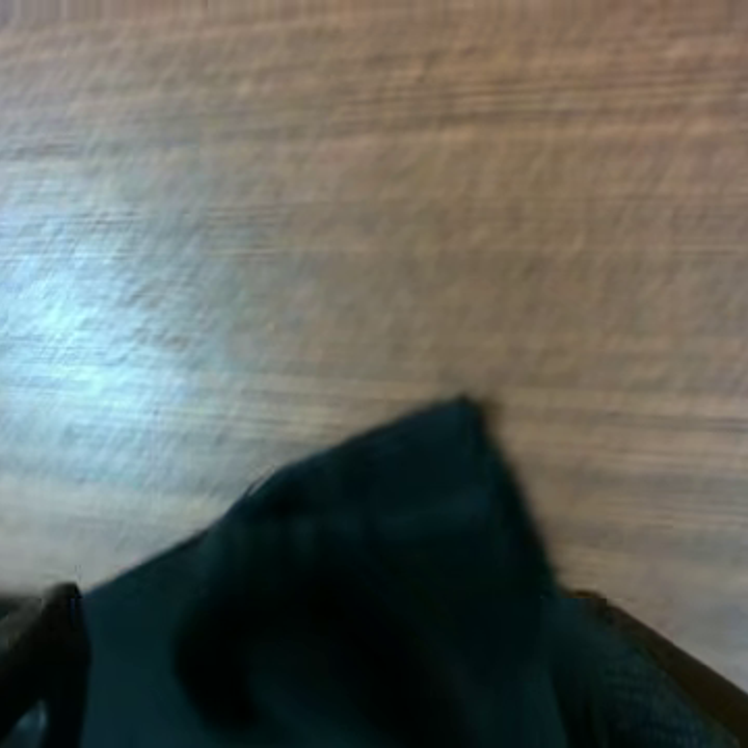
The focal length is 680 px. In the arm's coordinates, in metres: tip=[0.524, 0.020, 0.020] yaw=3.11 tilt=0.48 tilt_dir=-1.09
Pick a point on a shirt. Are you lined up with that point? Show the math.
Shirt: at (383, 543)
Where the gripper would land: (372, 563)
Offset right in the picture ≈ 0.002 m
Offset up in the picture ≈ 0.004 m
Picture right, in the arm's axes = (cos(yaw), sin(yaw)) = (cos(3.11), sin(3.11)) = (-1.000, 0.032)
Picture up, in the arm's axes = (-sin(yaw), cos(yaw)) = (-0.032, -1.000)
Move = offset right × picture right + offset up × picture up = 0.002 × (-1.000, 0.032) + 0.004 × (-0.032, -1.000) = (-0.002, -0.004) m
Target = tip + move = (0.524, 0.020) + (-0.002, -0.004) = (0.522, 0.016) m
Distance to move = √((-0.002)² + (-0.004)²) = 0.004 m
Lined up (within 0.02 m)? 0.004 < 0.02, so yes
